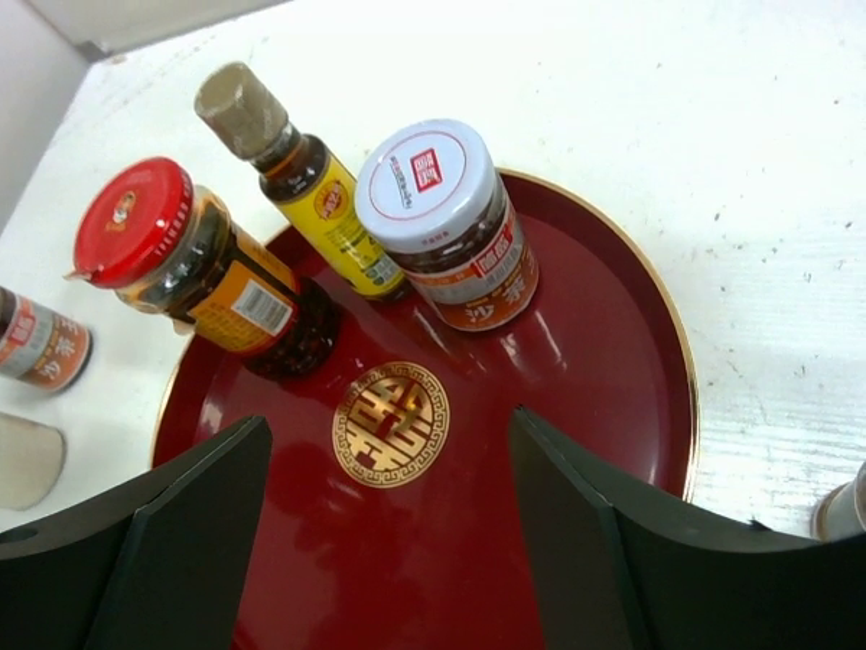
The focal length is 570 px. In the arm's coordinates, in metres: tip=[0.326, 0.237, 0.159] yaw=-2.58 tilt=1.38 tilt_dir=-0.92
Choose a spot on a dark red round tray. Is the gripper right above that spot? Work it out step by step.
Dark red round tray: at (390, 584)
Where the gripper would land: (528, 521)
Offset right in the image ~ -0.071 m
Offset up in the image ~ -0.023 m
Image right, in the arm's axes = (cos(yaw), sin(yaw)) = (cos(-2.58), sin(-2.58)) = (-0.846, -0.533)
Image up, in the arm's axes = (-sin(yaw), cos(yaw)) = (0.533, -0.846)
Move = offset right * image right + offset up * image up = -0.071 * (-0.846, -0.533) + (-0.023) * (0.533, -0.846) = (0.048, 0.057) m
Target = tip + move = (0.326, 0.237) + (0.048, 0.057) = (0.374, 0.294) m
Distance to move = sqrt(0.048**2 + 0.057**2) = 0.075 m
Lined up (within 0.02 m)? 0.075 >= 0.02, so no
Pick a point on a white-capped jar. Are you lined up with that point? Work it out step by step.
White-capped jar: at (430, 195)
Where the gripper would land: (528, 521)
Offset right in the image ~ 0.000 m
Offset up in the image ~ 0.111 m
Image right, in the arm's axes = (cos(yaw), sin(yaw)) = (cos(-2.58), sin(-2.58)) = (-0.846, -0.533)
Image up, in the arm's axes = (-sin(yaw), cos(yaw)) = (0.533, -0.846)
Move = offset right * image right + offset up * image up = 0.000 * (-0.846, -0.533) + 0.111 * (0.533, -0.846) = (0.059, -0.094) m
Target = tip + move = (0.326, 0.237) + (0.059, -0.094) = (0.385, 0.143) m
Distance to move = sqrt(0.059**2 + (-0.094)**2) = 0.111 m
Lined up (within 0.02 m)? 0.111 >= 0.02, so no
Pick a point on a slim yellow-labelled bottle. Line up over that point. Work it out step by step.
Slim yellow-labelled bottle: at (303, 179)
Where the gripper would land: (528, 521)
Offset right in the image ~ -0.055 m
Offset up in the image ~ 0.134 m
Image right, in the arm's axes = (cos(yaw), sin(yaw)) = (cos(-2.58), sin(-2.58)) = (-0.846, -0.533)
Image up, in the arm's axes = (-sin(yaw), cos(yaw)) = (0.533, -0.846)
Move = offset right * image right + offset up * image up = -0.055 * (-0.846, -0.533) + 0.134 * (0.533, -0.846) = (0.118, -0.084) m
Target = tip + move = (0.326, 0.237) + (0.118, -0.084) = (0.444, 0.153) m
Distance to move = sqrt(0.118**2 + (-0.084)**2) = 0.145 m
Lined up to begin with (within 0.02 m)? 0.145 >= 0.02, so no
